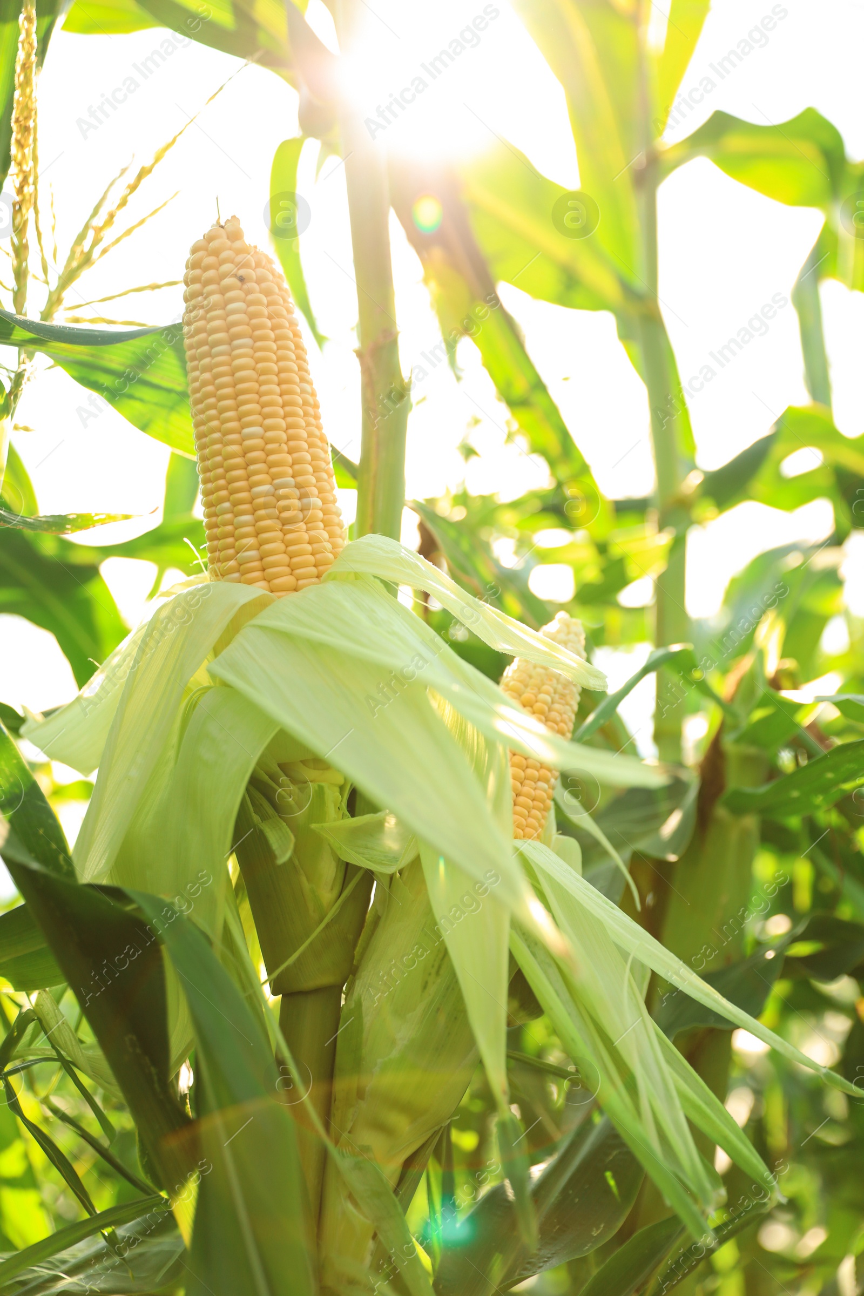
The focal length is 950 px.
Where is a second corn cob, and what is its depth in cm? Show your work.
Position in the image: (548, 710)
Opposite edges: (525, 837), (561, 612)
Span in pixels = sqrt((561 - 525)^2 + (837 - 612)^2) = 228 px
Actual span: about 9.8 cm
Depth = focal length * actual span / span in pixels = 950 * 9.8 / 228 = 40.8 cm
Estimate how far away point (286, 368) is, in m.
0.347
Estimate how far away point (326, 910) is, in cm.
33.1
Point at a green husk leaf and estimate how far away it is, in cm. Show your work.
Position in the image: (463, 606)
Opposite edges: (346, 546), (605, 686)
Span in pixels = sqrt((605 - 346)^2 + (686 - 546)^2) = 294 px
Actual span: about 10.7 cm
Depth = focal length * actual span / span in pixels = 950 * 10.7 / 294 = 34.6 cm
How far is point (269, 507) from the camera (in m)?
0.337
